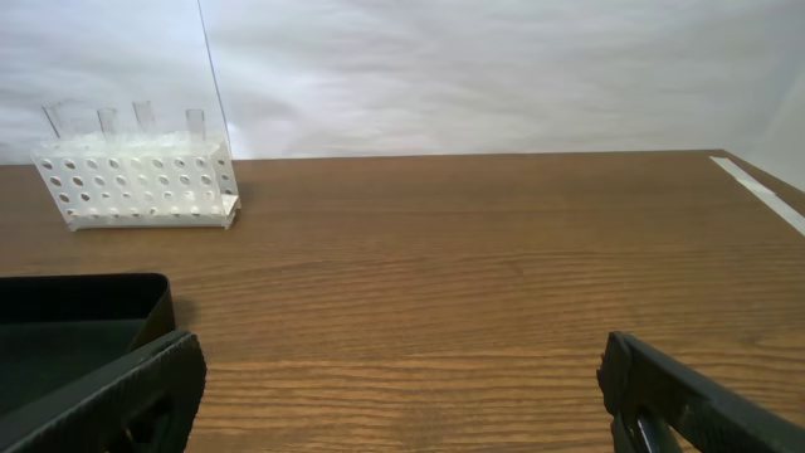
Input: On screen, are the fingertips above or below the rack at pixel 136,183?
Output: The fingertips appear below the rack at pixel 136,183 in the photo.
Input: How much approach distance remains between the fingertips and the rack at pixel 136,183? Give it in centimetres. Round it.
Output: In the gripper's forward direction, the gap from the tips to the rack at pixel 136,183 measures 30 centimetres.
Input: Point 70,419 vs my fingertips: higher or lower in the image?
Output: Point 70,419 is lower in the image.
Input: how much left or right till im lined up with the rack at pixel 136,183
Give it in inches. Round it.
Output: Seen from the wrist camera, the rack at pixel 136,183 is offset from the fingertips by 12 inches to the left.
